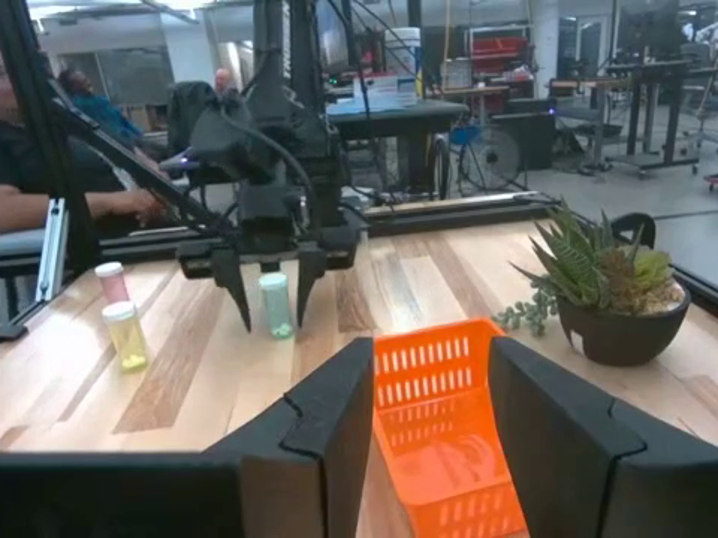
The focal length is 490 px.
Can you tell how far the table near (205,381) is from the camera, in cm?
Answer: 43.4 cm
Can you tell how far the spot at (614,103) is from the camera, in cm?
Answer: 349.2 cm
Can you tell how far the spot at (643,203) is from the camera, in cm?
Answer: 302.5 cm
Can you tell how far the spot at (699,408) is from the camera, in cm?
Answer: 33.6 cm
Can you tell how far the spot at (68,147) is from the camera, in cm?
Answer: 67.2 cm
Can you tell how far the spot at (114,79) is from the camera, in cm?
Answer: 326.0 cm
